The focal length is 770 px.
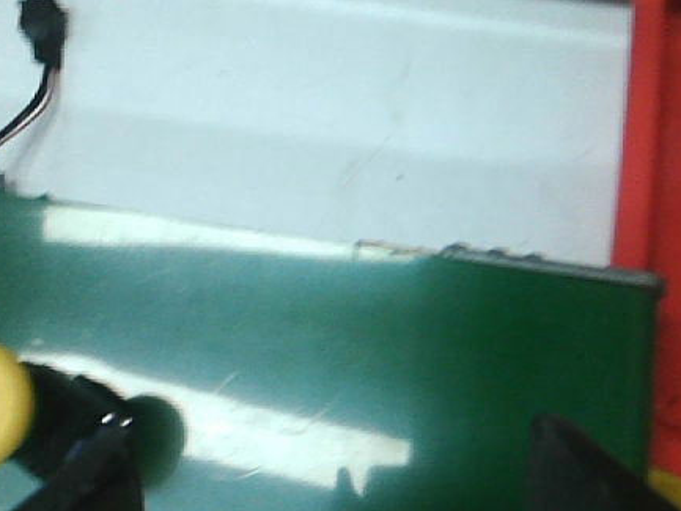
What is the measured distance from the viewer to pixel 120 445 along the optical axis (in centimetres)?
10.3

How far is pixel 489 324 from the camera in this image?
280mm

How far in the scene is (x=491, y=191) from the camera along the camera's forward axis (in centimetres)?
36.6

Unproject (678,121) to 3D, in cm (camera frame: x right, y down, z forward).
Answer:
(15.7, -6.2, 36.7)

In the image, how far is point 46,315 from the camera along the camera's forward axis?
296 millimetres

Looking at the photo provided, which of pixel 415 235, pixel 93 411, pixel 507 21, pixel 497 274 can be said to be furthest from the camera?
pixel 507 21

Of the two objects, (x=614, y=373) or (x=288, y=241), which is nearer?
(x=614, y=373)

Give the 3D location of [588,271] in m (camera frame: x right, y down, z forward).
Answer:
(0.089, 0.006, 0.280)

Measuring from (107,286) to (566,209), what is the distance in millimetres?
207

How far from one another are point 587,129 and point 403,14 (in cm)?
11.0

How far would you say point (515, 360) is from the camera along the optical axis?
10.83 inches

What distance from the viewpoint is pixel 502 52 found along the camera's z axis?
0.39 m

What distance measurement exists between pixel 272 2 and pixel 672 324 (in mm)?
253

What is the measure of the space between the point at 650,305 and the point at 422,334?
8.1cm

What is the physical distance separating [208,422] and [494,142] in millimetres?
193

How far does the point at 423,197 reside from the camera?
368 mm

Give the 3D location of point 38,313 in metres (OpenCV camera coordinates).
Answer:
(-0.116, 0.022, 0.296)

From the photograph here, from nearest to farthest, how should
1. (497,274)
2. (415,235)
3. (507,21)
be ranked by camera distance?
1. (497,274)
2. (415,235)
3. (507,21)

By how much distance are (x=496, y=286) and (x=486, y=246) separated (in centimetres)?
7.7

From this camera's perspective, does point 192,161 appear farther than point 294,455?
Yes

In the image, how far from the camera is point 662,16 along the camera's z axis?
1.171 feet

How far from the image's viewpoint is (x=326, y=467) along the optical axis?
0.888ft

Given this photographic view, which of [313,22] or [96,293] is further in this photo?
[313,22]
